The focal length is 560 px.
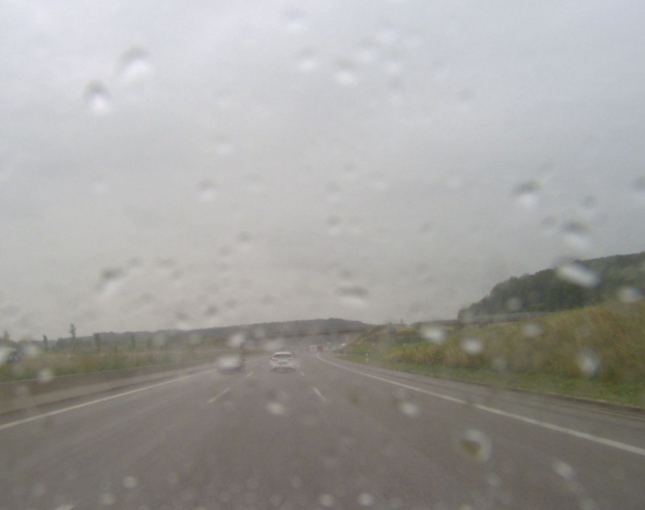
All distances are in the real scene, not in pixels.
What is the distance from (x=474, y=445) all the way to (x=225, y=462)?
386 centimetres

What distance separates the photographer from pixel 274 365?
36684 millimetres

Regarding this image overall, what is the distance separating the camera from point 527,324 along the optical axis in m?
34.2

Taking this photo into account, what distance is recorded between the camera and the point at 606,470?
694 cm

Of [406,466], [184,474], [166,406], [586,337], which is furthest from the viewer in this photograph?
[586,337]

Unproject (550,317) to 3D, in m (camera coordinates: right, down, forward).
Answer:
(12.79, 3.66, 33.15)

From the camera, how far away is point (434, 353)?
41996 mm

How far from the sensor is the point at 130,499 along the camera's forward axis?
5290mm

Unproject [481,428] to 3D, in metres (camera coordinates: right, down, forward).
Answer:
(2.93, 3.22, 10.44)

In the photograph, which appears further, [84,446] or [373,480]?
[84,446]

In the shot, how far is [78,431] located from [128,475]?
453 centimetres

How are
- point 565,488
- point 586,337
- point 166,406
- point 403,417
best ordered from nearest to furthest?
1. point 565,488
2. point 403,417
3. point 166,406
4. point 586,337

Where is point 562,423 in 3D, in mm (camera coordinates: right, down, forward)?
(4622, 3268, 11048)

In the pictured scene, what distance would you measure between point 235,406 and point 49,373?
708cm

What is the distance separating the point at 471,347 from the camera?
123 feet

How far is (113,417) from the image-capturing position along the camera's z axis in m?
12.4

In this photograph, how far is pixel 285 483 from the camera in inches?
236

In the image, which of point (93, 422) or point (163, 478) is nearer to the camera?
point (163, 478)

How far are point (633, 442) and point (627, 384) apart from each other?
11.3 m

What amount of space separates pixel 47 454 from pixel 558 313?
31425 millimetres

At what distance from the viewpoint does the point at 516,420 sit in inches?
457

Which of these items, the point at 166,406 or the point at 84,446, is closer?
the point at 84,446

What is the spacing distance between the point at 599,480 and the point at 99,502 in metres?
5.55
